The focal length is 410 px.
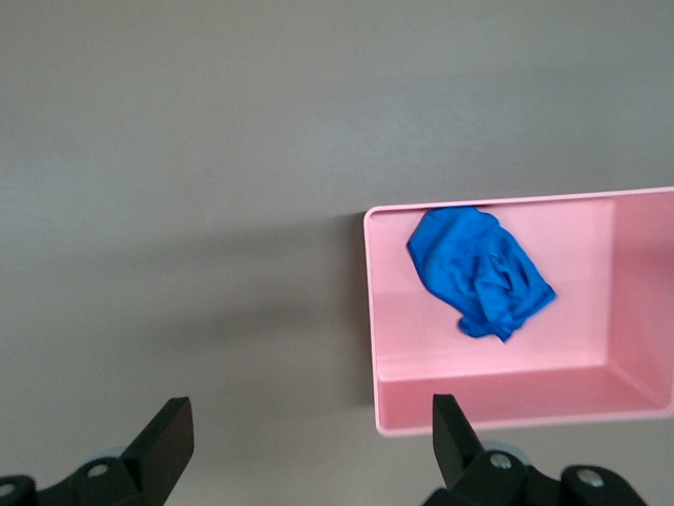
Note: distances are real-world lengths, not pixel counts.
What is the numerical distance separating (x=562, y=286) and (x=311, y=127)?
0.36m

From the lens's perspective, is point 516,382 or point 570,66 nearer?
point 570,66

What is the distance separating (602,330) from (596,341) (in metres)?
0.02

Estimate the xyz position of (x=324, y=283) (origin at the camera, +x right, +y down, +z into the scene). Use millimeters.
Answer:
(-18, 35, 499)

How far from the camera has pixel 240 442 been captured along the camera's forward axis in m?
0.53

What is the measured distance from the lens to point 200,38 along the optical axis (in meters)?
0.45

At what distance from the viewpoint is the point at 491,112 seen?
466 millimetres

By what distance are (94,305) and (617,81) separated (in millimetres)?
674

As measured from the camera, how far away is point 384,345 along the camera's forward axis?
20.22 inches

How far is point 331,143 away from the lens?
0.47 meters

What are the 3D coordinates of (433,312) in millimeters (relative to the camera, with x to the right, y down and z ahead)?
(117, 72, 507)

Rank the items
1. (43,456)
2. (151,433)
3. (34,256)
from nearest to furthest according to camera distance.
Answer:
(151,433) < (34,256) < (43,456)

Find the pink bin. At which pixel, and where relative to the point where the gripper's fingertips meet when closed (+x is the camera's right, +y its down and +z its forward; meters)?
[507, 397], offset (0.206, 0.107, 0.309)

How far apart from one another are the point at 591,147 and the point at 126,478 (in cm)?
54.1

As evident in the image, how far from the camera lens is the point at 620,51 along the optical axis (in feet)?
1.49

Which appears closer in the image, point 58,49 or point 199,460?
point 58,49

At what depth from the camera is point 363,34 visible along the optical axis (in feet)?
1.48

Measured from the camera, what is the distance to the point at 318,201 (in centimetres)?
48.2

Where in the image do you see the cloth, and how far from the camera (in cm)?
(478,272), 46.2 cm
